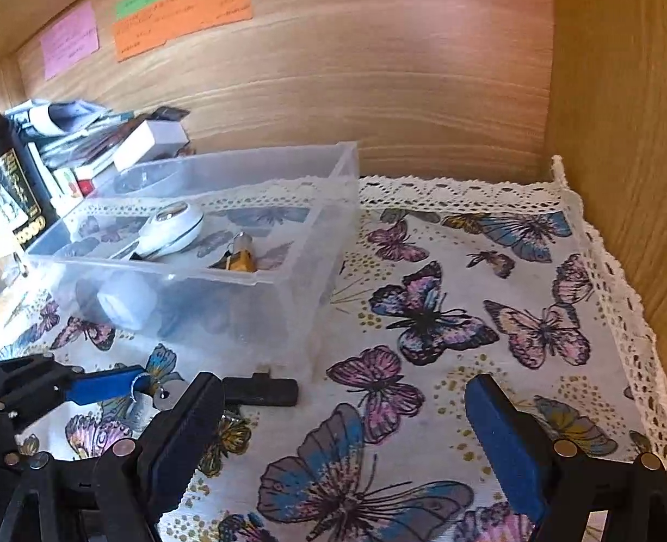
Q1. How far does the camera sit from the surface at [314, 44], in inches? Return JSON.
A1. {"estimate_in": 11.7}

Q2. What is the depth value of the surface at [416, 323], in inches? Return JSON.
A2. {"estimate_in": 7.9}

Q3. The surface at [579, 99] or the surface at [196, 79]: which one is nearer the camera? Return JSON.
A3. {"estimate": "surface at [579, 99]"}

Q4. Find the depth of the surface at [447, 436]. Measure in inches. Return JSON.
A4. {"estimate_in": 5.5}

Q5. how far away is the surface at [559, 454] from the camera in this shot
Measure in inches. Return JSON.
A5. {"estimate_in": 2.4}

Q6. Could you estimate how far the surface at [470, 270] is from the camera, in inches? Return JSON.
A6. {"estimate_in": 8.8}

